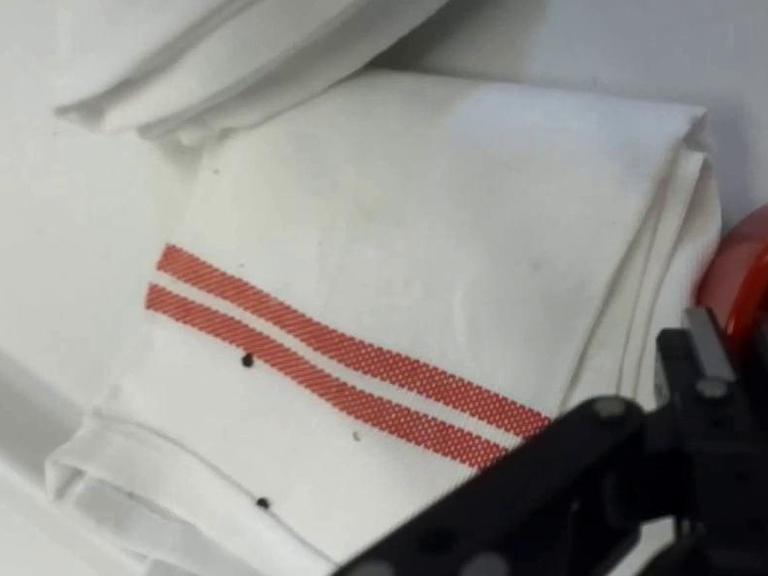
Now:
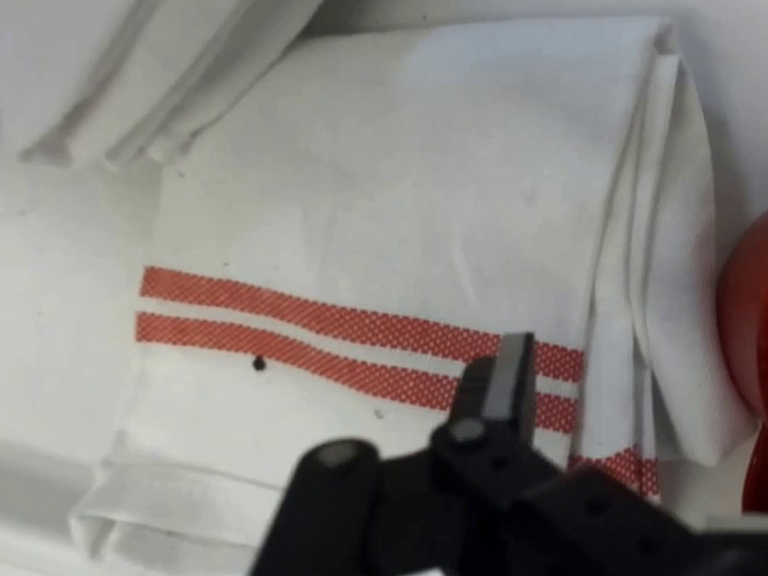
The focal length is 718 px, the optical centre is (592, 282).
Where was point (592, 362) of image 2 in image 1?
hidden
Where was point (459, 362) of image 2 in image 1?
[440, 405]
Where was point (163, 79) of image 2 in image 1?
[212, 92]
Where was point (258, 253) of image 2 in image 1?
[271, 259]
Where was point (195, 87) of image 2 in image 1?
[243, 100]
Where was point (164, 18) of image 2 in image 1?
[224, 39]
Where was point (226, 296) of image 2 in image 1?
[233, 290]
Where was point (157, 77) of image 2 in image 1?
[207, 89]
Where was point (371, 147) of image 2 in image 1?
[398, 189]
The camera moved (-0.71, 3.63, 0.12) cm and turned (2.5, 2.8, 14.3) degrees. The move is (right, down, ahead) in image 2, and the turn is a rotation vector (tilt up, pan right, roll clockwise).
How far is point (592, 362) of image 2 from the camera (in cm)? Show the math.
Same point in image 1: hidden, so can't triangulate
Depth ≈ 20.8 cm
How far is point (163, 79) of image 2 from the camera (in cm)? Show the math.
Same point in image 1: (212, 92)
Lens distortion: small
Corrected for the turn = (212, 92) rotated by (-2.5, -2.8, -14.3) degrees = (137, 226)
Shift in y = 226 − 79 = 147 px
Pixels from centre = 226 − 282 = -56 px
Depth = (focal length × move down − pixels from centre × move ahead) / shift = (718 × 3.63 − (-56) × 0.12) / 147 = (2606.34 − (-6.72)) / 147 = 2613.06 / 147 = 17.8 cm
